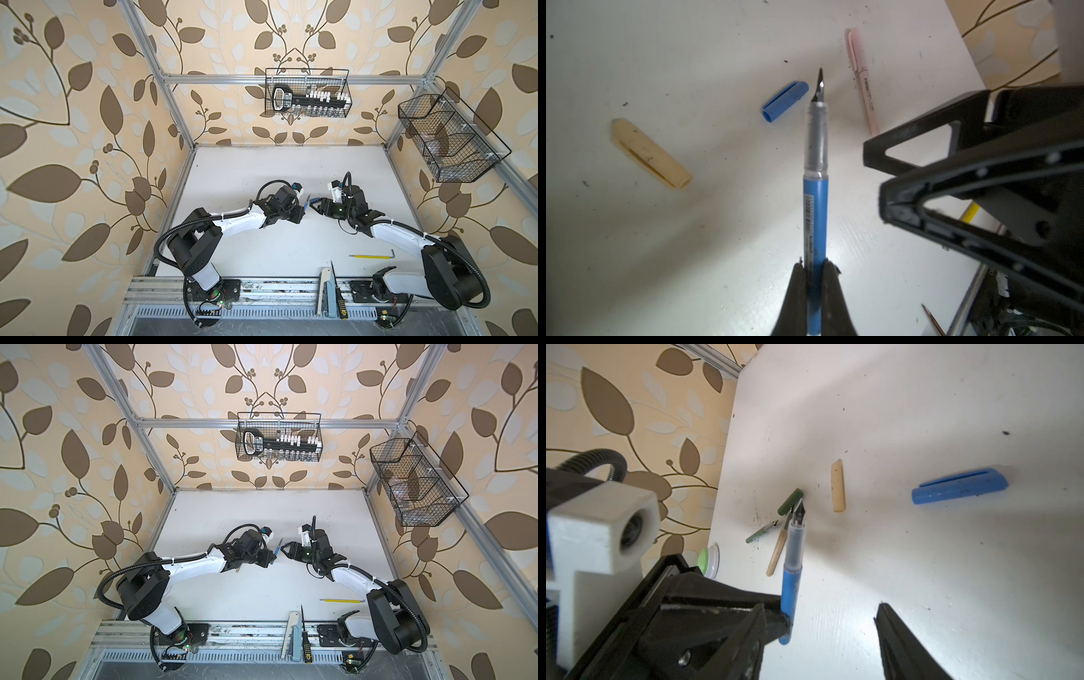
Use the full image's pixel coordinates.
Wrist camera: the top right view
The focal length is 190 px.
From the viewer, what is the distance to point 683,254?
14.1cm

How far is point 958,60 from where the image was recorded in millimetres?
374

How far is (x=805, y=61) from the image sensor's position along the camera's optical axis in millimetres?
217

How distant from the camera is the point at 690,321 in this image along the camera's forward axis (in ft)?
0.447

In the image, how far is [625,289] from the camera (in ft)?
0.411

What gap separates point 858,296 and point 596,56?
0.974ft

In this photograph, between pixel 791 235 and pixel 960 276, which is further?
pixel 960 276

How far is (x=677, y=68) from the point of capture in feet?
0.526

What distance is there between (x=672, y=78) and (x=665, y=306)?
0.164m

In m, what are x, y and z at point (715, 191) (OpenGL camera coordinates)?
(-0.083, -0.019, -0.157)

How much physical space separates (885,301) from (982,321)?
165 millimetres

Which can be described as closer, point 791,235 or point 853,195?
point 791,235

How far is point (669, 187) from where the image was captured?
0.473 ft

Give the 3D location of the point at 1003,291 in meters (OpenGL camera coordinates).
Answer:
(0.277, -0.170, -0.274)

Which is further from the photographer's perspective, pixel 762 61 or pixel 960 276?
pixel 960 276

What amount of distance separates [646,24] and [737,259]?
0.652 feet

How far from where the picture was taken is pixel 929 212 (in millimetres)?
70
